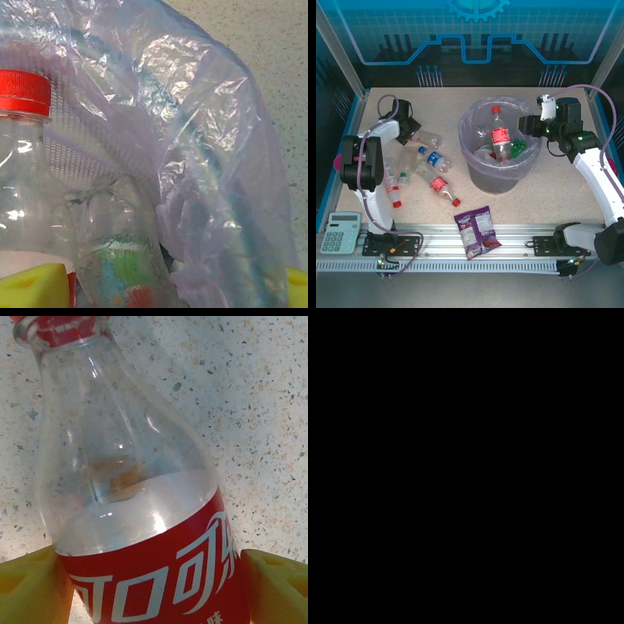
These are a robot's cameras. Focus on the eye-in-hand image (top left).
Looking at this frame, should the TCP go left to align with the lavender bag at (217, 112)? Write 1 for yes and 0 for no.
0

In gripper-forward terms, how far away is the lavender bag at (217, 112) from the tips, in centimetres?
Around 1.1 centimetres forward.

